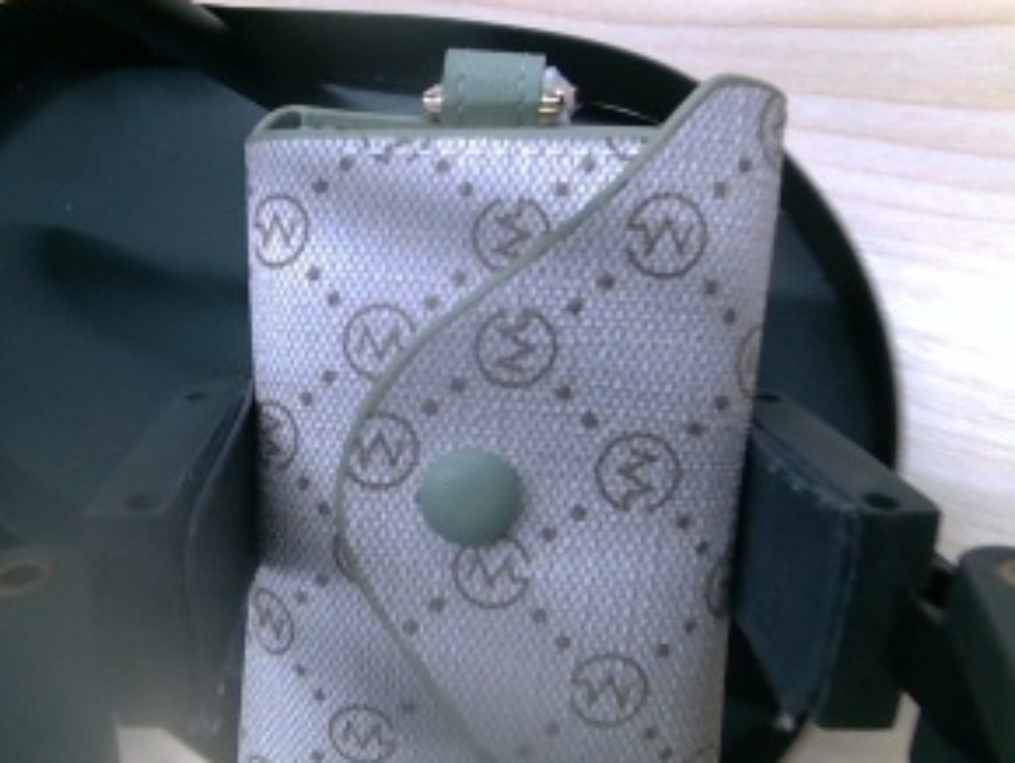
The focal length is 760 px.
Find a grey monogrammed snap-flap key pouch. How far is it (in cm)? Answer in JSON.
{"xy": [512, 271], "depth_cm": 7.3}
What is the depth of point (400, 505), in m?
0.079
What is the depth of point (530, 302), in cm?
7.3
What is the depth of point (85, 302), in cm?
22.4
